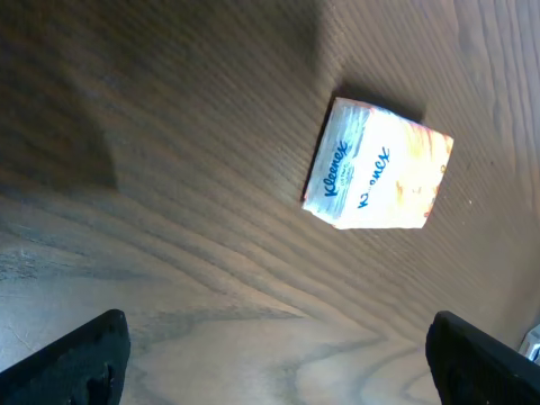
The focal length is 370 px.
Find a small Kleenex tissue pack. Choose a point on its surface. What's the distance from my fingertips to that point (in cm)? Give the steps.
Where the fingertips would meet: at (272, 332), depth ~ 9.5 cm
Small Kleenex tissue pack: at (381, 156), depth ~ 15.4 cm
Ahead = object depth - fingertip depth = 15.4 - 9.5 = 5.9 cm
Right of the fingertips ~ 4.6 cm
Down from the fingertips ~ -5.3 cm
Total distance = sqrt(ahead**2 + right**2 + down**2) = sqrt(5.9**2 + 4.6**2 + (-5.3)**2) = 9.2 cm
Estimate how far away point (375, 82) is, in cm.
17.9
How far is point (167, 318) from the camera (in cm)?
15.4
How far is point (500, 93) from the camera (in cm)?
26.0
